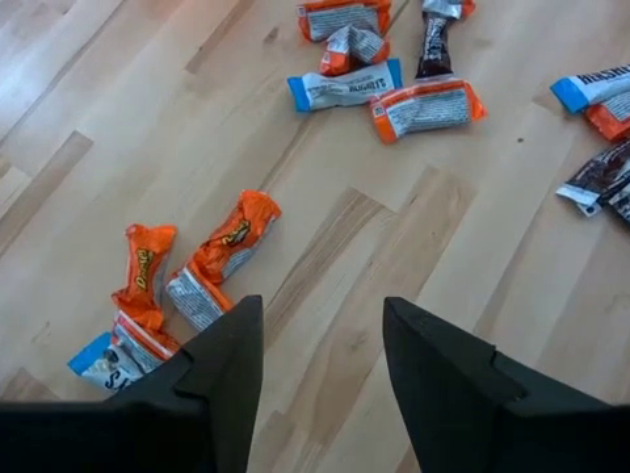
**depth from camera for the point at 197,300
A rough figure will do.**
28 centimetres

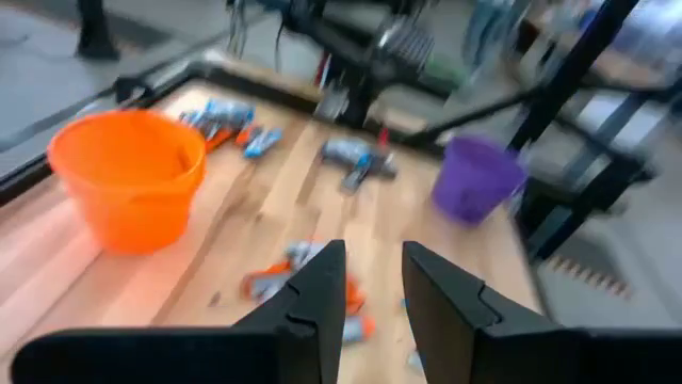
**depth from camera for the point at 626,364
A rough figure will do.**
4 centimetres

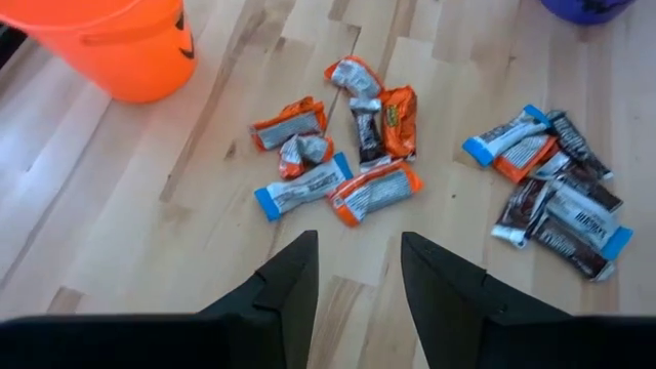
**depth from camera for the point at 423,190
A rough figure will do.**
32 centimetres

